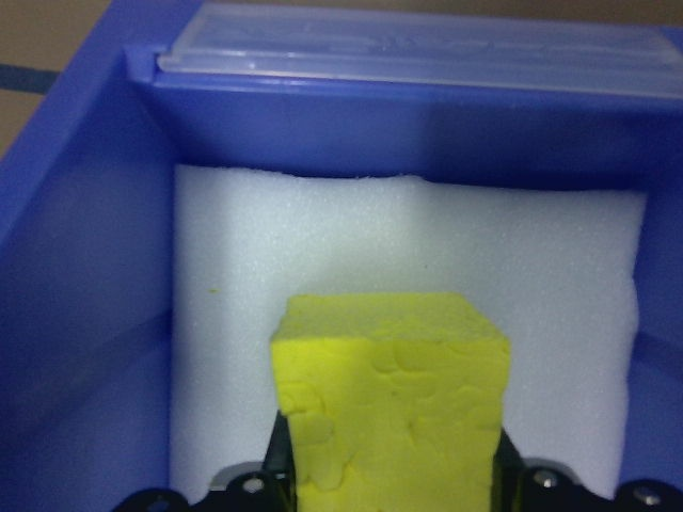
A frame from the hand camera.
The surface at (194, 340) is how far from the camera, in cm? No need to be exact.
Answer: ~18 centimetres
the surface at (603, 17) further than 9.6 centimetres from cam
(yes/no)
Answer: yes
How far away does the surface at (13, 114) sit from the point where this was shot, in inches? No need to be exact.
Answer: ~8 inches
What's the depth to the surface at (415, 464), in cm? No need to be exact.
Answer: ~13 centimetres
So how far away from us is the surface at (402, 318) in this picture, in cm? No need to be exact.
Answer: ~15 centimetres
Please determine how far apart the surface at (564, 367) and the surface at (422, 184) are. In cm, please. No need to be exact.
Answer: ~9 centimetres
